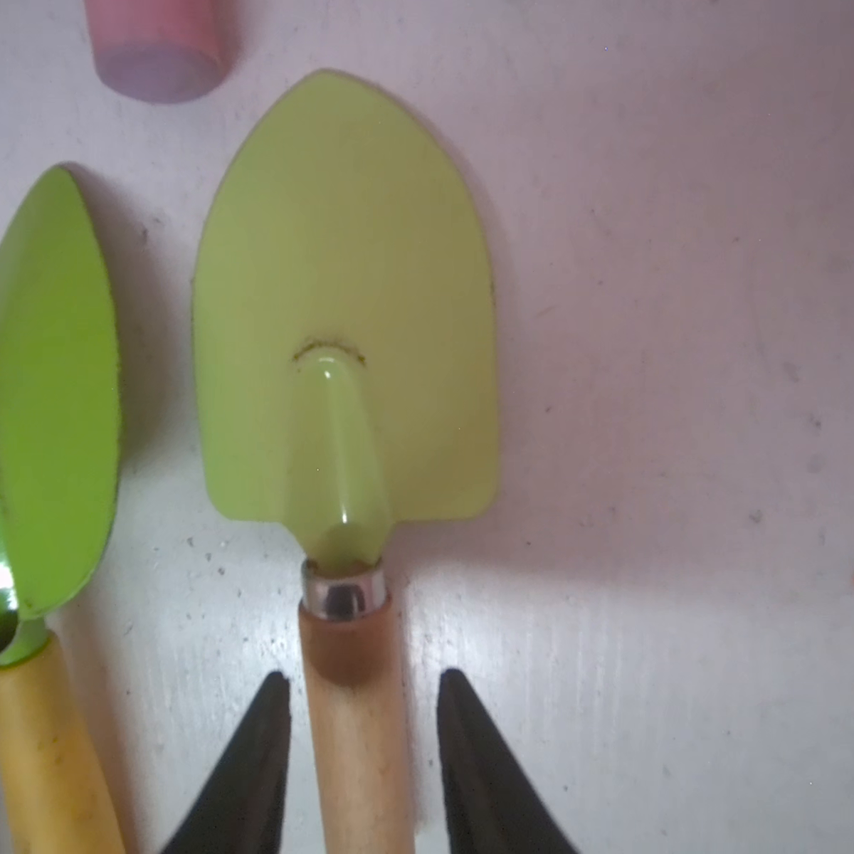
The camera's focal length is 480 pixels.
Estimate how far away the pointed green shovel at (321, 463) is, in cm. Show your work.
True size ≈ 7.0 cm
Edge pixels: (205, 468), (496, 458)
Size in pixels = √((496 - 205)² + (468 - 458)²) = 291 px
Depth = focal length × true size / size in pixels = 480 × 7.0 / 291 = 11.5 cm
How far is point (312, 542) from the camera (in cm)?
10.9
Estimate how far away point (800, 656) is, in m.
0.112
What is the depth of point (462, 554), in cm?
12.1
